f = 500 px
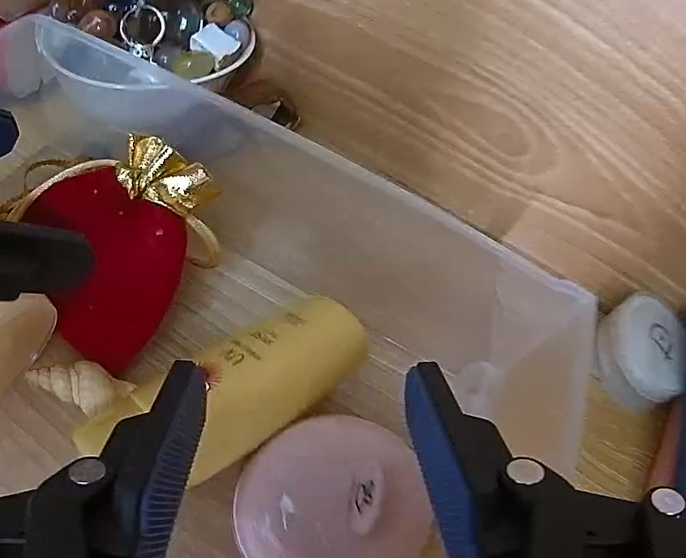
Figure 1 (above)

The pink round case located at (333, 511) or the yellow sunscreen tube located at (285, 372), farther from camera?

The yellow sunscreen tube

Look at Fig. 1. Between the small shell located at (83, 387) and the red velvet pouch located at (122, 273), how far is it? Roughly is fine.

0.04 metres

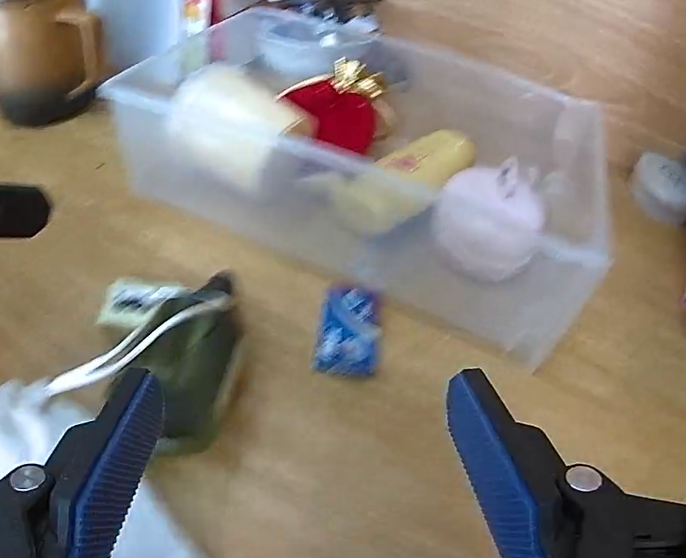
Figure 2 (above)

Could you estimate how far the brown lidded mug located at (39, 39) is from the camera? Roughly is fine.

0.27 metres

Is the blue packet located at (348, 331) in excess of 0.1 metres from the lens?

Yes

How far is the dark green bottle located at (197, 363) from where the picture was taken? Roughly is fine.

0.17 metres

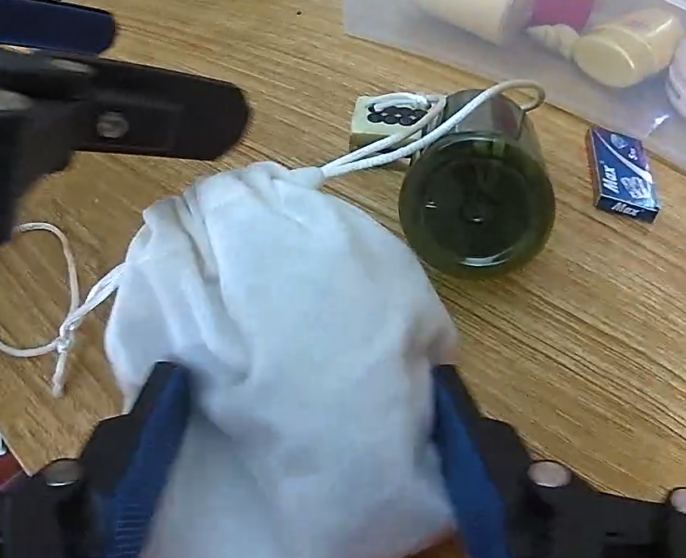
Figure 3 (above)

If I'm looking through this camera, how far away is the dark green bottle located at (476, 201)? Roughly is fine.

0.12 metres

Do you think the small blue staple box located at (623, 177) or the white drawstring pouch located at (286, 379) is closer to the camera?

The white drawstring pouch

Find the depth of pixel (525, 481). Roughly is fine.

0.08 metres

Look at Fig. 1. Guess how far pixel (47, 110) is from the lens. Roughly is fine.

0.21 metres

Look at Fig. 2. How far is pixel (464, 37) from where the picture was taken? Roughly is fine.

0.39 metres

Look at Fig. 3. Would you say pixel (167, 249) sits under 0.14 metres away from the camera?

Yes

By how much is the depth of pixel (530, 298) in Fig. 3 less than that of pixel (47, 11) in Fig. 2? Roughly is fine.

0.11 metres

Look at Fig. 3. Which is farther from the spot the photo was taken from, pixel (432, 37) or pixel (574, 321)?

Pixel (432, 37)

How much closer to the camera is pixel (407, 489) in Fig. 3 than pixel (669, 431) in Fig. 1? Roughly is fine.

0.14 metres

